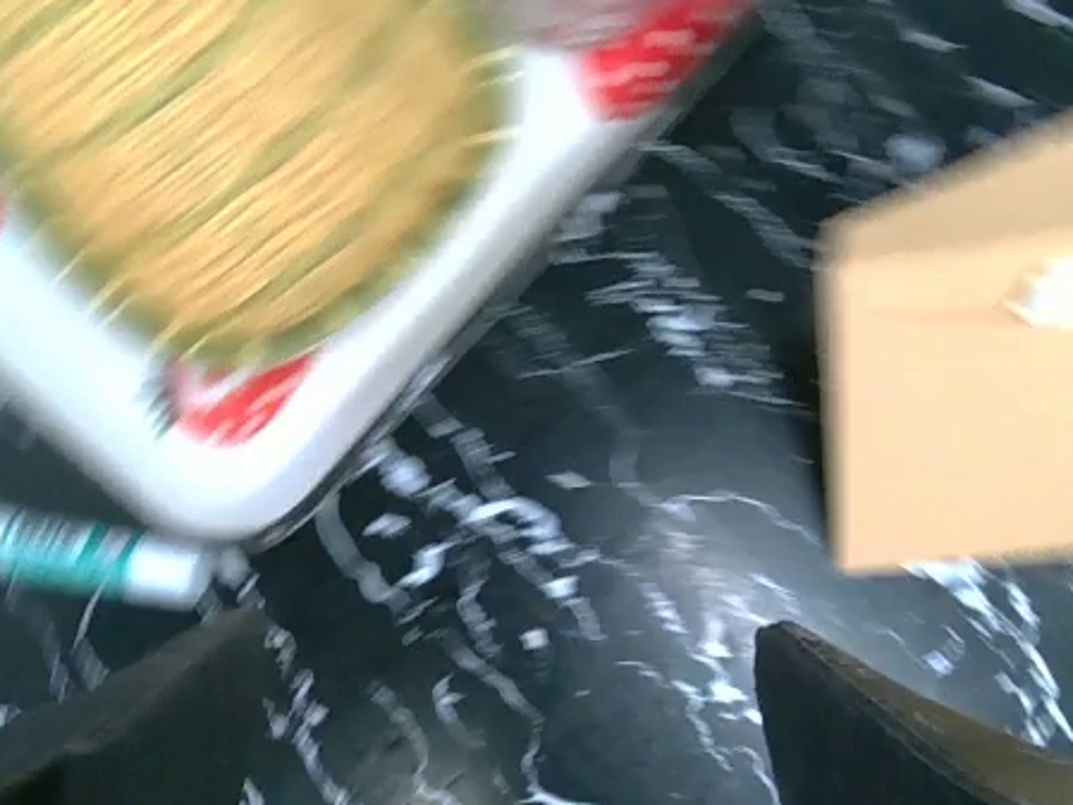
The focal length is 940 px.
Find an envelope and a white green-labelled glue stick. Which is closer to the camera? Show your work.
Envelope: at (1057, 316), depth ≈ 29.9 cm
White green-labelled glue stick: at (15, 548), depth ≈ 33.9 cm
Depths: 29.9 < 33.9
Answer: envelope
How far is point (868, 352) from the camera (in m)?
0.310
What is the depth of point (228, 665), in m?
0.129
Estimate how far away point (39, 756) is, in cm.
8.6
